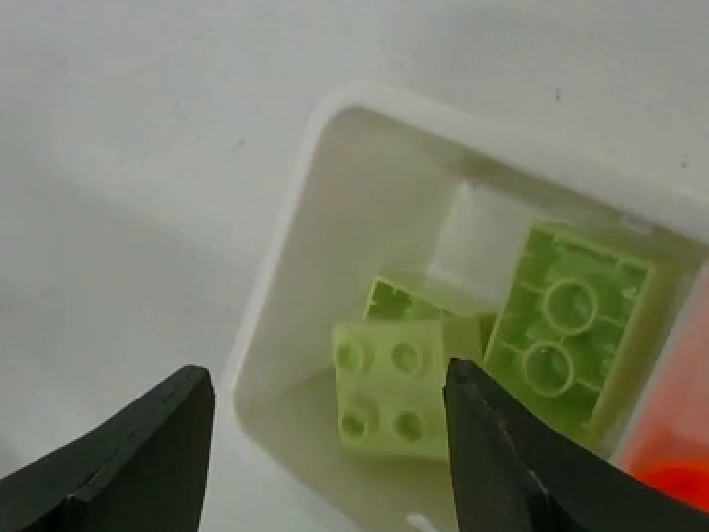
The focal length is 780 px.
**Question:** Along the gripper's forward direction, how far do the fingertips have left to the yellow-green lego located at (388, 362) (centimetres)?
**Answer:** 2.2 cm

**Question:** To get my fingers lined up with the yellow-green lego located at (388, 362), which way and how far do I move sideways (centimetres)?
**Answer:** 1.3 cm to the right

